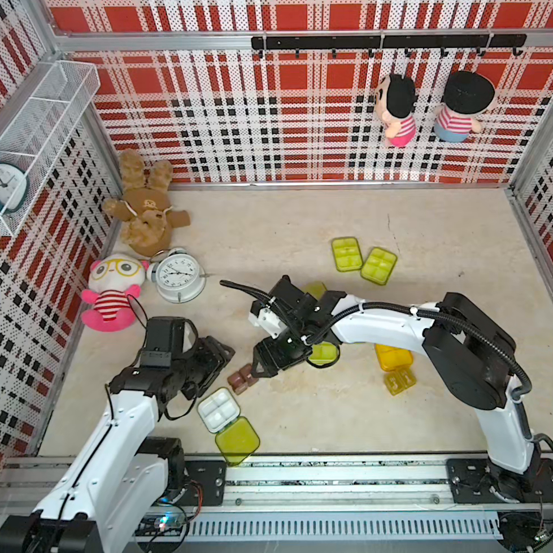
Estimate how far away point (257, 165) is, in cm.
125.8
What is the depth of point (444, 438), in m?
0.808
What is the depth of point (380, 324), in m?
0.585
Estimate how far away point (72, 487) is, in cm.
44.7
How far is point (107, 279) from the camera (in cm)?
94.9
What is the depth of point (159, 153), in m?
1.197
